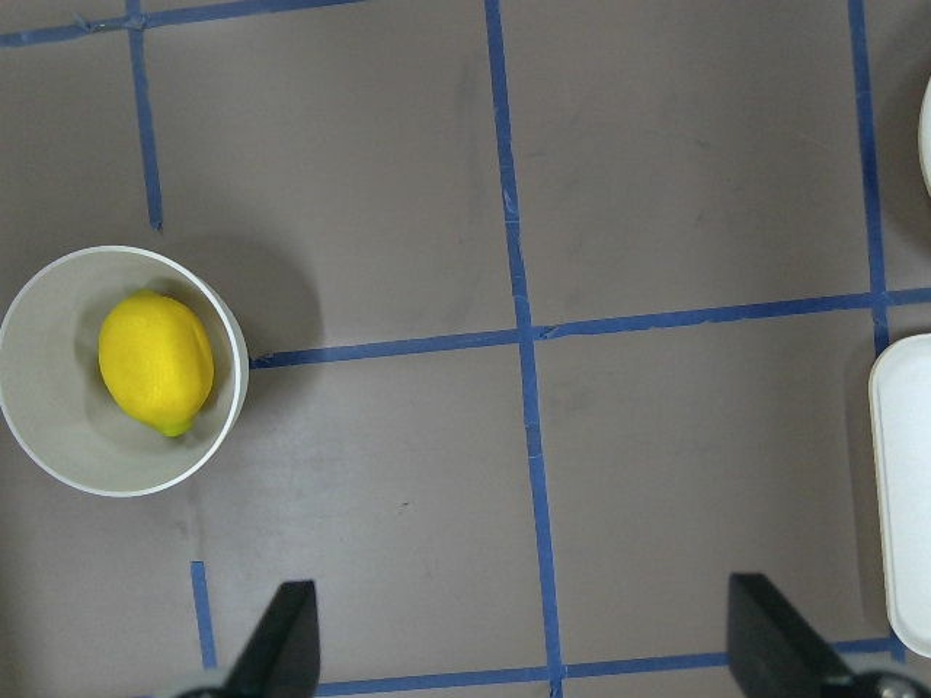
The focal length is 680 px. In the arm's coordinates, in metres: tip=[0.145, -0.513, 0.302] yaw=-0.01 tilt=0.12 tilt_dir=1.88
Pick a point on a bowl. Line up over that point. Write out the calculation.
Bowl: at (58, 435)
Where the gripper would land: (505, 433)
Error right in the picture ≈ -0.287 m
Error up in the picture ≈ 0.008 m
Picture right, in the arm's axes = (cos(yaw), sin(yaw)) = (cos(-0.01), sin(-0.01)) = (1.000, -0.010)
Picture up, in the arm's axes = (-sin(yaw), cos(yaw)) = (0.010, 1.000)
Move = error right × picture right + error up × picture up = -0.287 × (1.000, -0.010) + 0.008 × (0.010, 1.000) = (-0.287, 0.011) m
Target = tip + move = (0.145, -0.513) + (-0.287, 0.011) = (-0.142, -0.502) m
Distance to move = √((-0.287)² + 0.011²) = 0.287 m
Lined up to begin with (within 0.02 m)? 0.287 ≥ 0.02, so no
